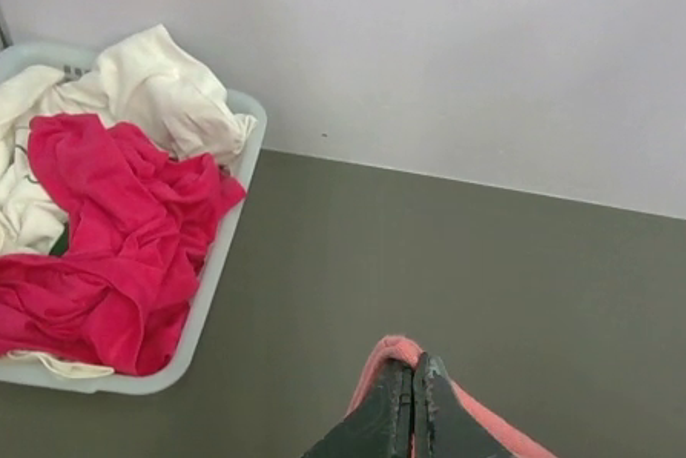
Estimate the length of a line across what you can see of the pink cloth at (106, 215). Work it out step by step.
Actual size ≈ 20.2 cm
Edges: (45, 351), (143, 134)
Apparent size = sqrt((143 - 45)^2 + (351 - 134)^2) = 238 px
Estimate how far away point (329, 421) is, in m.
0.595
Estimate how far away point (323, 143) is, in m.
0.745
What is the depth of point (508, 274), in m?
0.751
